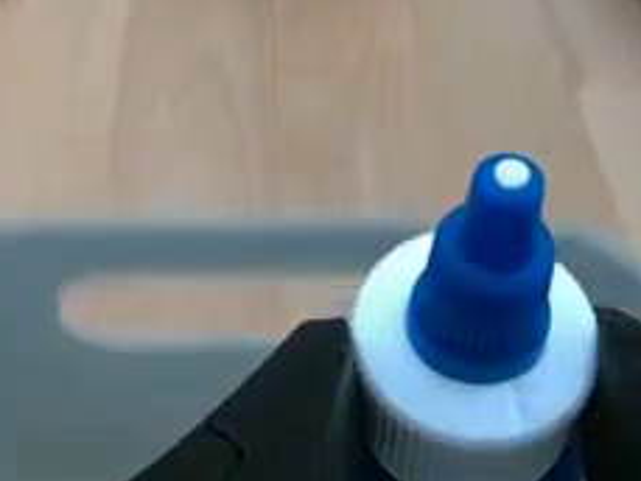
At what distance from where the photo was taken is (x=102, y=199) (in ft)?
0.82

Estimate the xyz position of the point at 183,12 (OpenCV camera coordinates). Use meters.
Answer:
(-0.044, -0.075, 0.298)

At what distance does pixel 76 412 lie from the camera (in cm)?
16.9

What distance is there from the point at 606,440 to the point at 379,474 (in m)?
0.03

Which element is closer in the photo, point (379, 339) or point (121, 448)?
point (379, 339)

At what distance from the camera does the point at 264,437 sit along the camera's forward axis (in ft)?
0.24

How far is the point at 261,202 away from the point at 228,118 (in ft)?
0.11

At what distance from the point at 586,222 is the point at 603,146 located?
32 mm

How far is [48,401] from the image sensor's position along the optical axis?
16.4cm

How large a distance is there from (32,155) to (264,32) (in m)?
0.08

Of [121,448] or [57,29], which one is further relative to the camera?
[57,29]

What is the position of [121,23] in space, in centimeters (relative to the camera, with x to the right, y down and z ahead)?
(-6.3, -7.0, 29.4)

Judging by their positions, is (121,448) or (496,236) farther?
(121,448)

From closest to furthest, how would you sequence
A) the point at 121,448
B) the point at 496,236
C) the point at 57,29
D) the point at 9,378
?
1. the point at 496,236
2. the point at 9,378
3. the point at 121,448
4. the point at 57,29

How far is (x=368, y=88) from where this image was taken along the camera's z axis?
280mm

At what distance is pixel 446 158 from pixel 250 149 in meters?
0.06

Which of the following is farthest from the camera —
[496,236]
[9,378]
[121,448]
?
[121,448]

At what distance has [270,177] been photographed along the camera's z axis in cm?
25.6

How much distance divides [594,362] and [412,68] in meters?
0.20

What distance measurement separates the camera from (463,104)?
0.28m

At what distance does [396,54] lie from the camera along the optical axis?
0.29 m

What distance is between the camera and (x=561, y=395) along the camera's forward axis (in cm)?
9.1

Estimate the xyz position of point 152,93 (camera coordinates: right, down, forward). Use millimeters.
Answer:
(-50, -44, 275)
